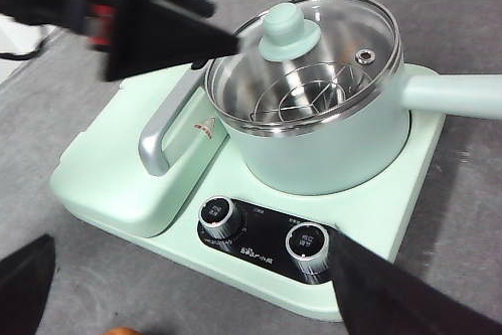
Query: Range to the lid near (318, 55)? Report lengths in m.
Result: about 0.358 meters
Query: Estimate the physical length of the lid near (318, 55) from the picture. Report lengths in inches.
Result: about 6.0 inches
